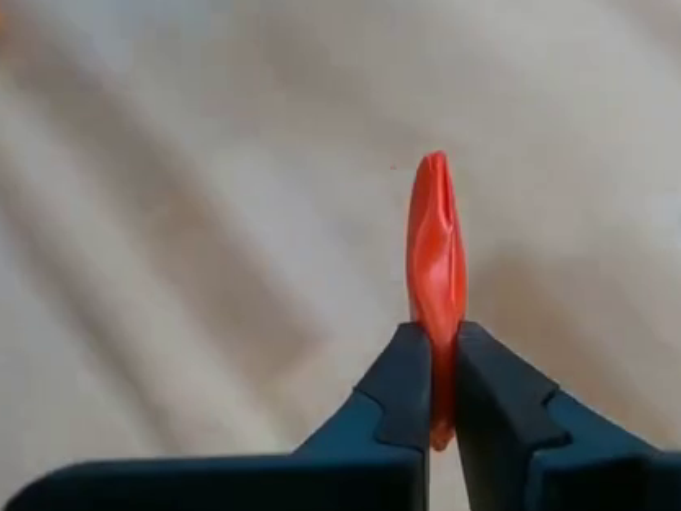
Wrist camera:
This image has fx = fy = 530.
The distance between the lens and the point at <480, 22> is 8.3 in.
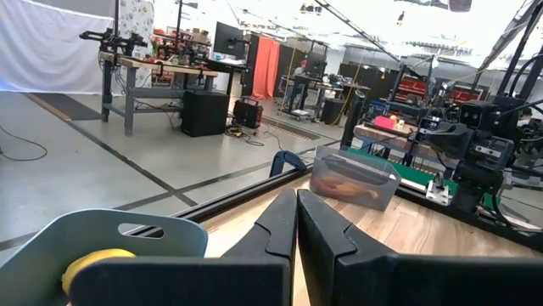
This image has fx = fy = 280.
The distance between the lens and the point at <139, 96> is 127.6 in.
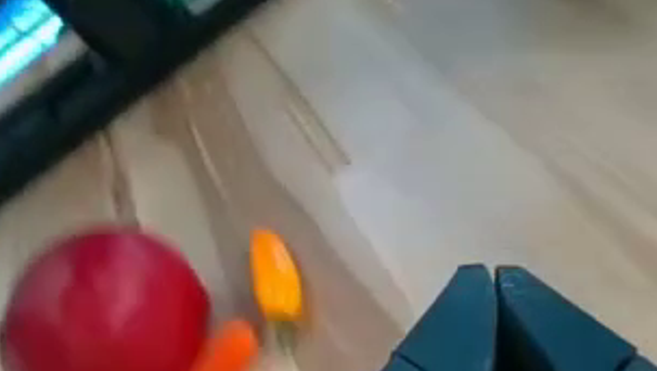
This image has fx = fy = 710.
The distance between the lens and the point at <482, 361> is 2.8 in.
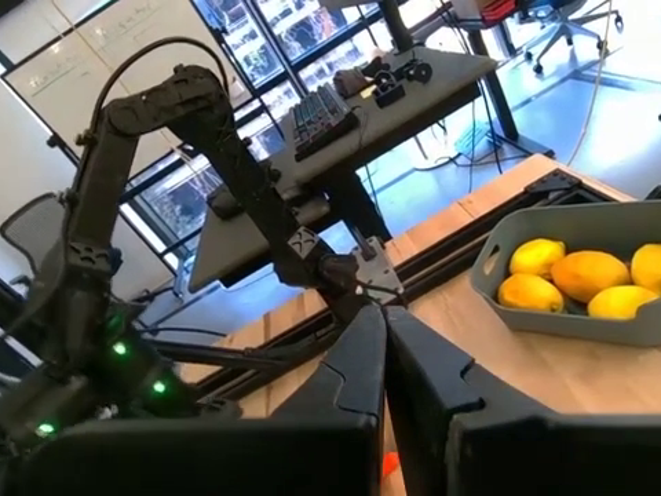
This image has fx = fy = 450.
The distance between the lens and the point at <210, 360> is 25.6 in.
